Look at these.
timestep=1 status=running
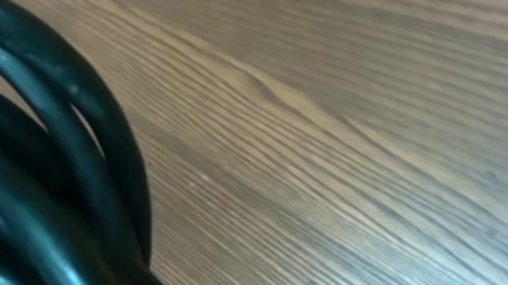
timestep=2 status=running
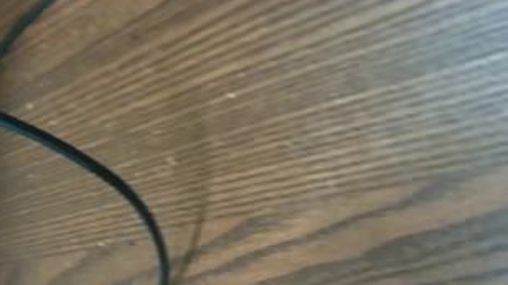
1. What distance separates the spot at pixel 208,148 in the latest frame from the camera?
roughly 21.4 cm
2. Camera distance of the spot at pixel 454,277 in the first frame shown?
roughly 29.4 cm
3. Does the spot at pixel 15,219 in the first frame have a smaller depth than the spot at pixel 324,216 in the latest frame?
yes
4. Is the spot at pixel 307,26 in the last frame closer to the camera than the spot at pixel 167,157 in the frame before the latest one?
yes
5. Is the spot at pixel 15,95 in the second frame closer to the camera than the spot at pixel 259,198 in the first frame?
yes
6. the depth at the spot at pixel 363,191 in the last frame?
roughly 17.8 cm
